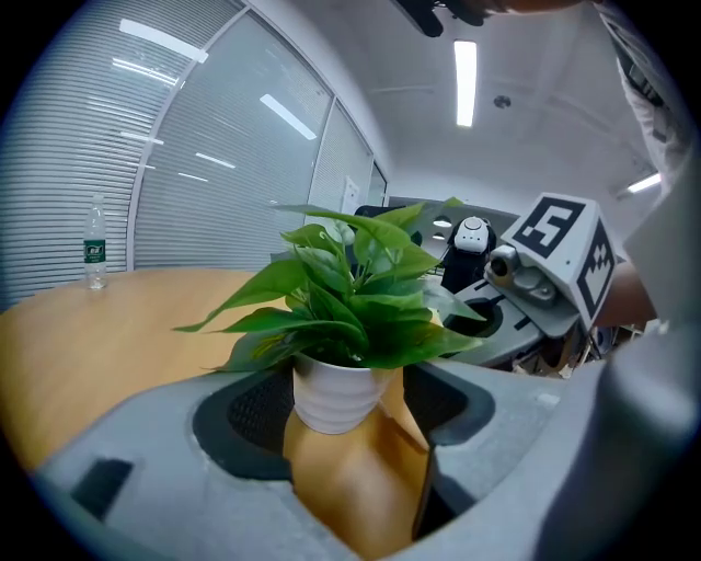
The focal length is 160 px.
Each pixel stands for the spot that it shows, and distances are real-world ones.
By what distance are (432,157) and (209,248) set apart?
3.764 m

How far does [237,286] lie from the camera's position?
1.545 feet

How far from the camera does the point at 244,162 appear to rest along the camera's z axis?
762 mm

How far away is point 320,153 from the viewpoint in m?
1.272

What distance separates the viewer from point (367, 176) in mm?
2190

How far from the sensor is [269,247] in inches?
43.46

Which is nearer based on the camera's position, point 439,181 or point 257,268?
point 257,268

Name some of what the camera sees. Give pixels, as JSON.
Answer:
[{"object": "white ribbed flower pot", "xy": [333, 393]}, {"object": "small water bottle", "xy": [95, 247]}]

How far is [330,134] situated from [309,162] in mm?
460

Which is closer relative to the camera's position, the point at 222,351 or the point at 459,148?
the point at 222,351

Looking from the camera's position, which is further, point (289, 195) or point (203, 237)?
point (289, 195)

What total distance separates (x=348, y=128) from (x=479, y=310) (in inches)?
88.57

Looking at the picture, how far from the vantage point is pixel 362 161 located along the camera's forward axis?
6.436 feet

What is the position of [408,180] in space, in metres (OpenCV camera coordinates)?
(1.150, -1.992, 2.987)

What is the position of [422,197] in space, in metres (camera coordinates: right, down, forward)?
(1.392, -1.581, 2.926)

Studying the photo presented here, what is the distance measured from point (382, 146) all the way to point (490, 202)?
218.9cm

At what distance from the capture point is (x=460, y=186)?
255.6cm

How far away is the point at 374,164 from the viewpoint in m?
2.382
